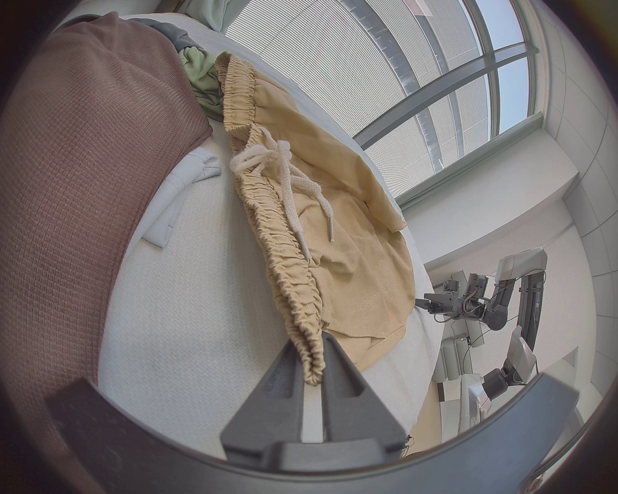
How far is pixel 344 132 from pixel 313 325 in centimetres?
130.7

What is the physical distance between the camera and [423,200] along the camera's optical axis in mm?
1789

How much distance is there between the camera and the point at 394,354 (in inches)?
7.98

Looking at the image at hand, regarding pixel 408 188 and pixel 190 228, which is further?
pixel 408 188

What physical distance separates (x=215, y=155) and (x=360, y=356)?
0.22 m

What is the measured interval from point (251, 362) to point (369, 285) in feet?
0.46

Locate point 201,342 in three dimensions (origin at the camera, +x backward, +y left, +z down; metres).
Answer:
(-0.068, 0.054, 0.048)

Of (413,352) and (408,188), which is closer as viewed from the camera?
(413,352)

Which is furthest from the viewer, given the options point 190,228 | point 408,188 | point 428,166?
point 408,188

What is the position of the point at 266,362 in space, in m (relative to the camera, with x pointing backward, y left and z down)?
(-0.087, 0.025, 0.070)

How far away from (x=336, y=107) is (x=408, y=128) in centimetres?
66.1

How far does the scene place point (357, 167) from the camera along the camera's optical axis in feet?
0.66

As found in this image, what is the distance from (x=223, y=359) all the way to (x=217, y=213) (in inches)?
3.58

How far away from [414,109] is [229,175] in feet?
5.23

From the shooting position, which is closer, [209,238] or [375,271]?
[209,238]

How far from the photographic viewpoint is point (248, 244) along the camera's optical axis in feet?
0.38

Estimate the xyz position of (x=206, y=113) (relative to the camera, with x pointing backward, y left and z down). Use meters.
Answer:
(-0.128, 0.107, -0.140)

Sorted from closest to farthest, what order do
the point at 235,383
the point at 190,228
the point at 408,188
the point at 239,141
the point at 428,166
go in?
the point at 235,383, the point at 190,228, the point at 239,141, the point at 428,166, the point at 408,188

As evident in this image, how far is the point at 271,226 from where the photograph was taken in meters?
0.09

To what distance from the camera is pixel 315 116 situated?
517mm

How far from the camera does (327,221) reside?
0.14 m

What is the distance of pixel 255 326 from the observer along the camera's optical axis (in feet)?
0.31

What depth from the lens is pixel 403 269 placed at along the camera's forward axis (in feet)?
1.12
